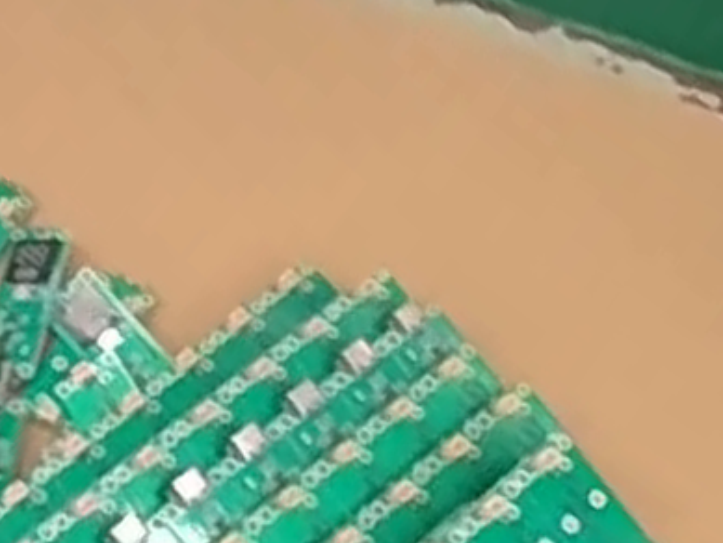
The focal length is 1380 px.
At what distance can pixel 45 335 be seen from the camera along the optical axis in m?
0.38

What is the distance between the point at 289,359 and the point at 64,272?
74 mm

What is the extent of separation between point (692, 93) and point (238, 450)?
20.7 cm

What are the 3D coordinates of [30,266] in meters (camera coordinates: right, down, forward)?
(-0.094, -0.001, 0.389)

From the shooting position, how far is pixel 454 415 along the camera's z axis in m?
0.36

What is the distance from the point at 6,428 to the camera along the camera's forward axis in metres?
0.36

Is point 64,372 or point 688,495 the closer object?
point 64,372

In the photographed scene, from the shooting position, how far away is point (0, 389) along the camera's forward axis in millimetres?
367

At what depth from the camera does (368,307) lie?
14.78 inches

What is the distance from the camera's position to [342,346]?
1.212ft

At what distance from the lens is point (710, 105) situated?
0.46m

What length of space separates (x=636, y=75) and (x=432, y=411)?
0.16 meters

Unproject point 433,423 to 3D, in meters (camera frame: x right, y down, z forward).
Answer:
(0.018, 0.039, 0.362)

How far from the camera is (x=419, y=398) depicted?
14.33 inches

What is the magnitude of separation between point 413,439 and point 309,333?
3.9 cm

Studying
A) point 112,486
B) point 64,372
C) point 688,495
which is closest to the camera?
point 112,486

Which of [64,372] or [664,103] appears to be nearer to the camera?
[64,372]

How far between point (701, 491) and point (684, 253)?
7.1 centimetres

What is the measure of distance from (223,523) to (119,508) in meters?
0.03

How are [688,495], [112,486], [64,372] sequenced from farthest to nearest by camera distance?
1. [688,495]
2. [64,372]
3. [112,486]

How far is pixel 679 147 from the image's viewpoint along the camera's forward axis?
44.3cm

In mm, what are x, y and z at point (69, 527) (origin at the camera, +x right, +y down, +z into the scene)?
(-70, 61, 332)
